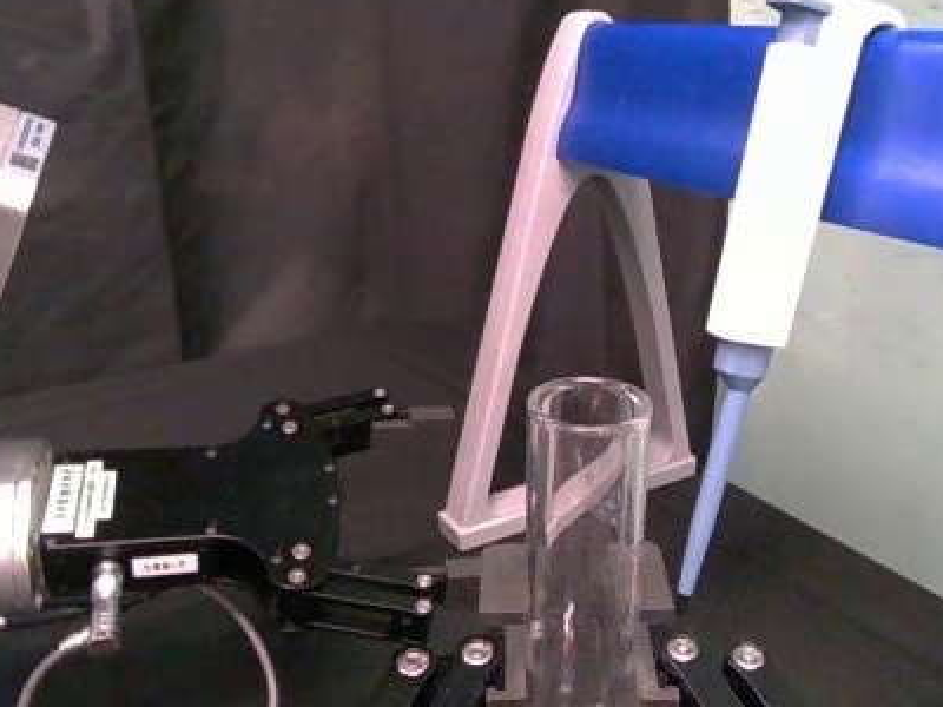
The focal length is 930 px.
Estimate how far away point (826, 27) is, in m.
0.31
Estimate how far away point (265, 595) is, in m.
0.32
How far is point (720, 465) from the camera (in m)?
0.34
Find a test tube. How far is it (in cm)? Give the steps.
Position in the image: (599, 498)
Endpoints: (530, 566), (638, 570)
Span in the image = sqrt((638 - 530)^2 + (570 - 566)^2) = 108 px
Physical span ≈ 1.6 cm
Depth = focal length * physical span / span in the image = 930 * 1.6 / 108 = 13.8 cm
